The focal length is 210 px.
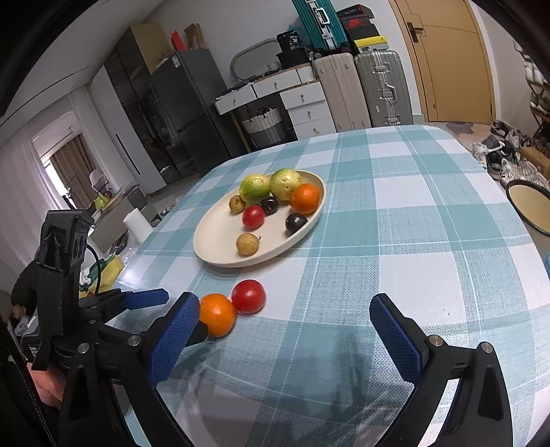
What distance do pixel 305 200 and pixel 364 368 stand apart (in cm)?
18.8

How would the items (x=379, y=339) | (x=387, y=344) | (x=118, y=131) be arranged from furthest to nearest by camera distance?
(x=118, y=131), (x=379, y=339), (x=387, y=344)

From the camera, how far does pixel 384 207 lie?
0.233 metres

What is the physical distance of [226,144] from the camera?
6.148ft

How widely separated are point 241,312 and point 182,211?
377 millimetres

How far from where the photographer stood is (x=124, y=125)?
1.990 meters

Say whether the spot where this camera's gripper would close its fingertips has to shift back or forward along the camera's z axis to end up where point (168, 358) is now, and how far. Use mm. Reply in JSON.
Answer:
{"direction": "back", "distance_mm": 60}

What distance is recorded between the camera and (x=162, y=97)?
1576mm

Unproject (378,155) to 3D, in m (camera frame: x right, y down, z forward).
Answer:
(0.169, -0.150, 0.334)

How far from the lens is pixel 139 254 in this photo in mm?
394

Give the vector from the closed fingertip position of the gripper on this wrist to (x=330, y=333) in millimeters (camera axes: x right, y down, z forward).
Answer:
(35, 38, 23)

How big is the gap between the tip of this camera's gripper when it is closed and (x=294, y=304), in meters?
0.060

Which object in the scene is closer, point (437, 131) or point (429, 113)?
point (437, 131)

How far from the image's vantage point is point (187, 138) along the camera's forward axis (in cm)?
189.6

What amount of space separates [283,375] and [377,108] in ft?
5.517

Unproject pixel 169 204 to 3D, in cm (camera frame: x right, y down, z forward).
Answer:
(-130.0, -38.7, 210.2)

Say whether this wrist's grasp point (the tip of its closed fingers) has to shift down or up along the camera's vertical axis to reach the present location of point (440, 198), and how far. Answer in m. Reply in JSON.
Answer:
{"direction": "up", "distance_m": 0.085}

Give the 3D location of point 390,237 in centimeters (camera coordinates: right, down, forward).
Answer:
(10.8, -0.1, 19.8)

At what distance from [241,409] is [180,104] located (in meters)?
2.323

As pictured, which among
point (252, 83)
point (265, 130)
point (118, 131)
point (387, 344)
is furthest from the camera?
point (118, 131)

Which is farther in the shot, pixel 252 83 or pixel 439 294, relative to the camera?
pixel 252 83

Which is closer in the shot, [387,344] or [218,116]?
[387,344]

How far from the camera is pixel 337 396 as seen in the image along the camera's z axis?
0.112m

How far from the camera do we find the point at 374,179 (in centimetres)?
28.4

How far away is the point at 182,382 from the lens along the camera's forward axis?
152 millimetres

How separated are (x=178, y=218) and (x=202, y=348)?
35.0 centimetres

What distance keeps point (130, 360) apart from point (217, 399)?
0.124m
